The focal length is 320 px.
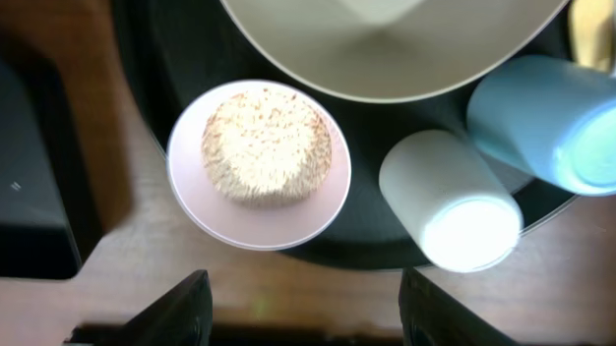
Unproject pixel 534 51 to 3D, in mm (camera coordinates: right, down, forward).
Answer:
(158, -85, 219)

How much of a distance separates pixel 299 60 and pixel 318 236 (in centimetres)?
15.5

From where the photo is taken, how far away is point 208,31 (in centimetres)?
22.0

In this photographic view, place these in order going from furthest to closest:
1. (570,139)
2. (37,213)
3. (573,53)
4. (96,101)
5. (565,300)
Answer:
(565,300) → (37,213) → (96,101) → (573,53) → (570,139)

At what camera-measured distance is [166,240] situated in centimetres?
29.6

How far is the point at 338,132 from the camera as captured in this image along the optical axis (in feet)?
0.652

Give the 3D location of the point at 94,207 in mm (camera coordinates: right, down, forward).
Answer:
(-188, 31, 280)

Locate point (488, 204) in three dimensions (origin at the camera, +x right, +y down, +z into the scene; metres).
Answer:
(0.099, 0.018, 0.174)

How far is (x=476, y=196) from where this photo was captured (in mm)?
175

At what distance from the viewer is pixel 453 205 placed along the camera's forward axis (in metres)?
0.175

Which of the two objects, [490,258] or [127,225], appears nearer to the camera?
[490,258]

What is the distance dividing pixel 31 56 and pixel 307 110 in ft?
0.663

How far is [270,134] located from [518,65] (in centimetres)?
17.4

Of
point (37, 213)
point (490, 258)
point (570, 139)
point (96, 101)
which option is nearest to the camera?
point (570, 139)

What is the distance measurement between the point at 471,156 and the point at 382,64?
87 millimetres

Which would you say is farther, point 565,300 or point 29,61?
point 565,300

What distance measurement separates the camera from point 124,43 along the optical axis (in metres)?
0.212

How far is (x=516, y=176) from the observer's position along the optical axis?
26.0 centimetres

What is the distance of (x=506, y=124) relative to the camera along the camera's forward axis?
19.4 cm

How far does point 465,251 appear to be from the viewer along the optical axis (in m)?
0.185

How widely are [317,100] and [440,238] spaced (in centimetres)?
12.7

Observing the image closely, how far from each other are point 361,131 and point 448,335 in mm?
195

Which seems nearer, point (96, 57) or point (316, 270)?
point (96, 57)
